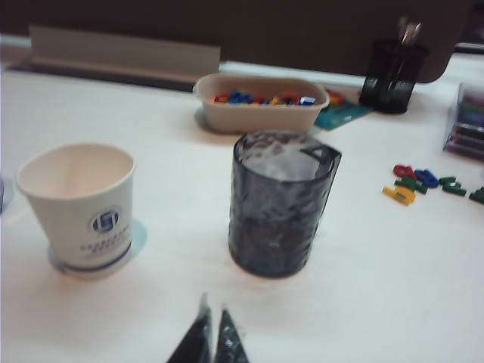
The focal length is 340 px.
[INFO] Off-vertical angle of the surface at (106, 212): 6 deg
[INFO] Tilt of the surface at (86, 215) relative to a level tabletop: 85 deg
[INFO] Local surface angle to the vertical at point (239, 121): 17 deg
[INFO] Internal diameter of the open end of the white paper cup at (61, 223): 6.7cm
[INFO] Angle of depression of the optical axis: 36 deg
